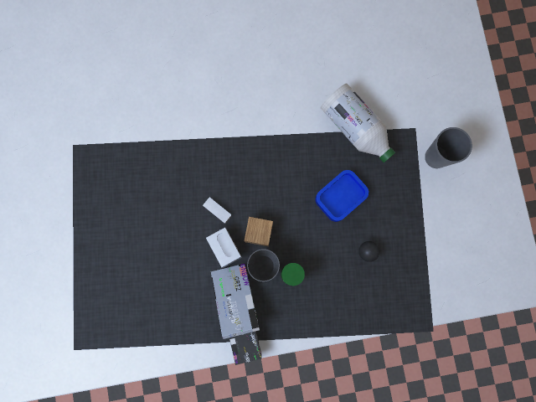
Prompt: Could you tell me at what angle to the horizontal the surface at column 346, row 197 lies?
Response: about 0 degrees

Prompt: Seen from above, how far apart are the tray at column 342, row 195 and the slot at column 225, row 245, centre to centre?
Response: about 245 millimeters

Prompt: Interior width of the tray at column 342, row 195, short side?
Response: about 57 millimeters

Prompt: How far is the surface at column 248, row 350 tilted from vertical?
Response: about 90 degrees

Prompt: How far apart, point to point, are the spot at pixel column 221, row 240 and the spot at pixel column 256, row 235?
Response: about 69 millimeters

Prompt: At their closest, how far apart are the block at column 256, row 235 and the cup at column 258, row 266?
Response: about 12 millimeters

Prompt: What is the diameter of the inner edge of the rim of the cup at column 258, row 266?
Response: about 55 millimeters

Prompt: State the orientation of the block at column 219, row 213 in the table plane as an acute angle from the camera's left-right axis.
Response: about 39 degrees

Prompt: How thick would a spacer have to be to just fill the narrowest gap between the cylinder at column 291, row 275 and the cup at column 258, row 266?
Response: about 7 millimeters

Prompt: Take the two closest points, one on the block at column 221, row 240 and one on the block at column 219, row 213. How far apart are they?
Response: about 11 millimeters

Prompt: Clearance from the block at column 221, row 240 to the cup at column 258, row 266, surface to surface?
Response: about 19 millimeters

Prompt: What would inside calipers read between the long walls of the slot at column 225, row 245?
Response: about 17 millimeters

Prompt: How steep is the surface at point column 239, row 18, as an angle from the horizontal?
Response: about 0 degrees

